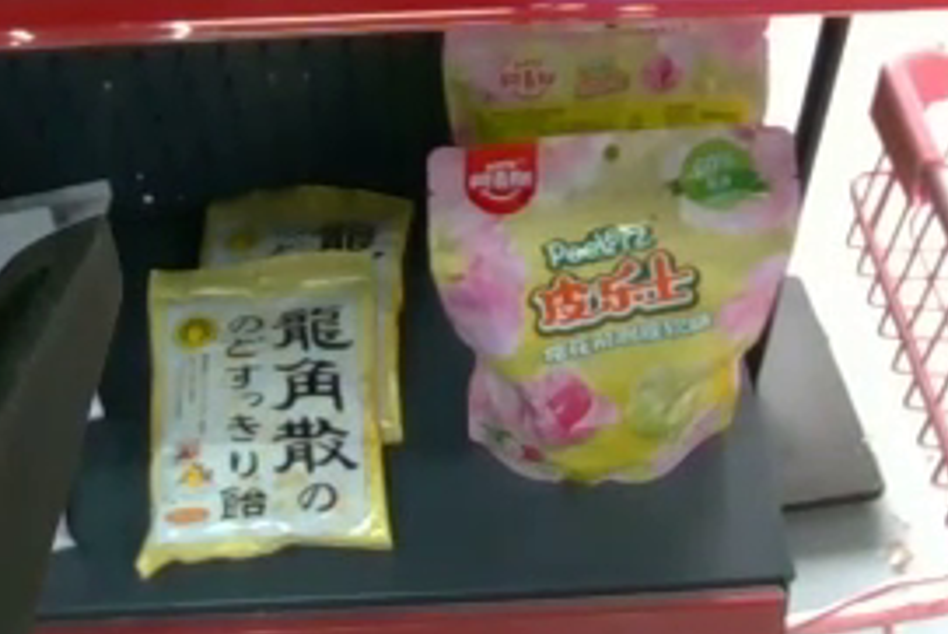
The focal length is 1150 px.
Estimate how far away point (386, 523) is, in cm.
61.3
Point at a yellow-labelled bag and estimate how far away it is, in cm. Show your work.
Position in the image: (264, 327)
Endpoints: (151, 418), (371, 407)
Span in the image = √((371 − 151)² + (418 − 407)²) = 220 px
True span ≈ 12.2 cm
Distance = focal length × true span / span in the image = 1150 × 12.2 / 220 = 63.8 cm
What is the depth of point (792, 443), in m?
1.240
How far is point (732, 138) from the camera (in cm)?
53.8
